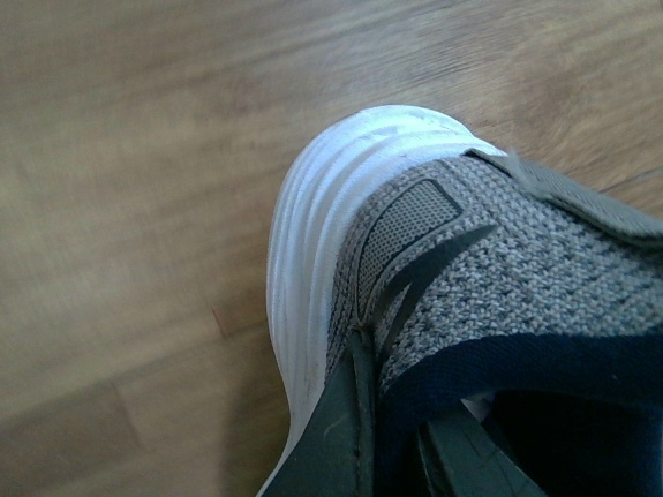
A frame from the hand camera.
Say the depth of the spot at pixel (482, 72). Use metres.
0.256 metres.

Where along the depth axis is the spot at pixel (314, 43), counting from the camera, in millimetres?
244 millimetres.

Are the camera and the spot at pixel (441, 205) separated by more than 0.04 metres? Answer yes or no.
Yes.

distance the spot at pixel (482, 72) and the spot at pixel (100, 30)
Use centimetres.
20.3 centimetres.

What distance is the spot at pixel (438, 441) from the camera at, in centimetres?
6.4 centimetres.

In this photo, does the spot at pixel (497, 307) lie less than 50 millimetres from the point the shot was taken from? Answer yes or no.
No.

